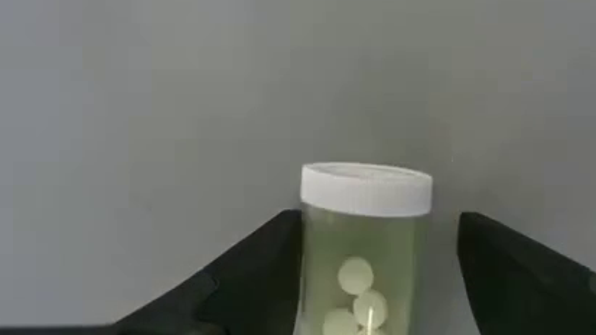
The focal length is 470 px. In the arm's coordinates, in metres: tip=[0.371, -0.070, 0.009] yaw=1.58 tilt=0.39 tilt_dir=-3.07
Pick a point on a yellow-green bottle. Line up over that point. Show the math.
Yellow-green bottle: pixel (361, 275)
Where the gripper would land: (383, 231)
Error right in the image ~ -0.005 m
Error up in the image ~ -0.008 m
Image right, in the arm's axes = (cos(yaw), sin(yaw)) = (cos(1.58), sin(1.58)) = (-0.009, 1.000)
Image up, in the arm's axes = (-sin(yaw), cos(yaw)) = (-1.000, -0.009)
Move = error right * image right + error up * image up = -0.005 * (-0.009, 1.000) + (-0.008) * (-1.000, -0.009) = (0.008, -0.005) m
New position = tip + move = (0.371, -0.070) + (0.008, -0.005) = (0.379, -0.075) m
Length of the move = sqrt(0.008**2 + (-0.005)**2) = 0.009 m
Lined up before the move (within 0.02 m)? 0.009 < 0.02, so yes
